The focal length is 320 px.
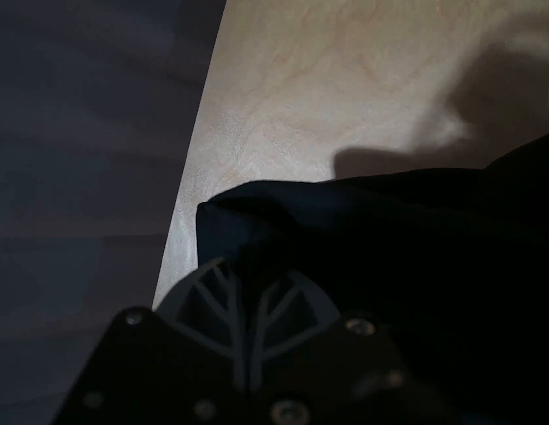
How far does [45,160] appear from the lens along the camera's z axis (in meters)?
0.61

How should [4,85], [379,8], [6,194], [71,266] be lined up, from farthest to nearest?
[71,266] > [6,194] > [4,85] > [379,8]

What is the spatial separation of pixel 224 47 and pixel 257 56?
0.125ft

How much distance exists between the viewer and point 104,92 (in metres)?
0.65

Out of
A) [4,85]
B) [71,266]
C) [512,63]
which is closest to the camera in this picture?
[512,63]

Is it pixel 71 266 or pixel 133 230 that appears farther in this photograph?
pixel 133 230

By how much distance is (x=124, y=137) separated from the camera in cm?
73.3

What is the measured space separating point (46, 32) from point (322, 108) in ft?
2.08

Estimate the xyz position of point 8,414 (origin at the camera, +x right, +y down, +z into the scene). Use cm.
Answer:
(-69.0, 56.6, 69.9)

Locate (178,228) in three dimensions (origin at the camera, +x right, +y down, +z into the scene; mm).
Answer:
(-80, 15, 266)

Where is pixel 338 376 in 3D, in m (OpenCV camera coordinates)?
(0.013, 0.033, 0.065)

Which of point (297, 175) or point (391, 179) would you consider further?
point (297, 175)

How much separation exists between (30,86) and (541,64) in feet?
2.45

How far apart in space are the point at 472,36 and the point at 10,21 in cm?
70.8

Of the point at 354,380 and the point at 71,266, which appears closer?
the point at 354,380

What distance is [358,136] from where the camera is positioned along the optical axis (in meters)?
0.18

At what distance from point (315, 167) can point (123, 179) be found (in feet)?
2.34

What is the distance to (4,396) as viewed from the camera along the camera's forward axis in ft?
2.24

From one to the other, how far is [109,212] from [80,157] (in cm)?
16.6

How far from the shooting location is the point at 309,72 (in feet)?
0.64

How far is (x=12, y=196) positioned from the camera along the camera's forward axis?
0.58 metres

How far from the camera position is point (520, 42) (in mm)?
129

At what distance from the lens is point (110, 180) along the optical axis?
2.450 feet
